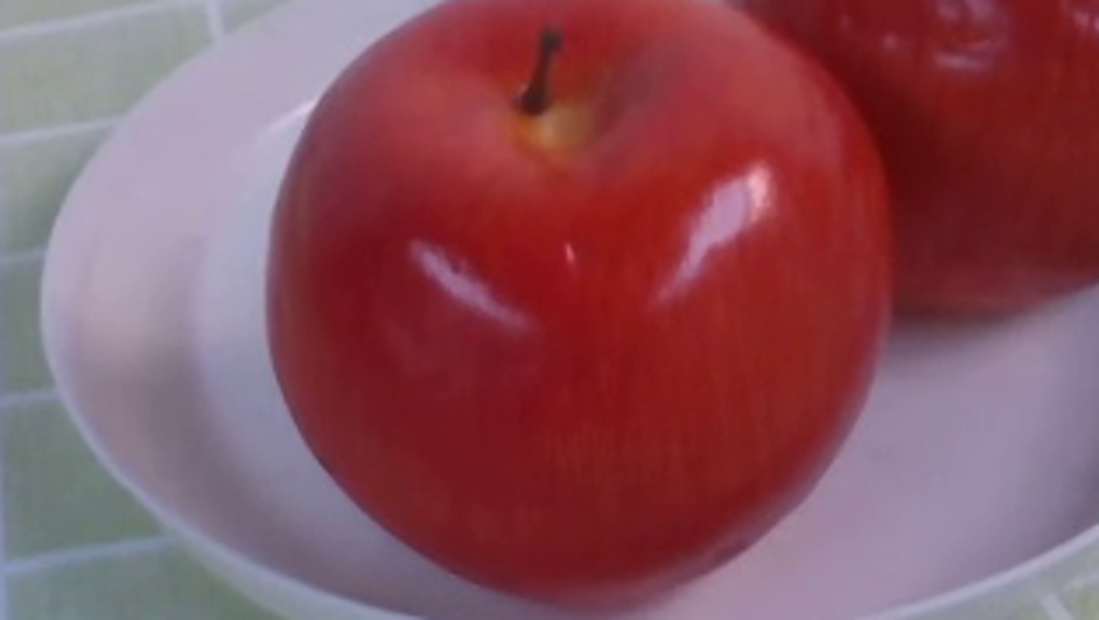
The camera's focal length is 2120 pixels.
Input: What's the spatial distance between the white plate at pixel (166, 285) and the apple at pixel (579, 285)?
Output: 12.6 centimeters.
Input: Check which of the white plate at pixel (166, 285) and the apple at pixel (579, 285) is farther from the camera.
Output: The white plate.
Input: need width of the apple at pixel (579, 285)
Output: 7.8 centimeters.
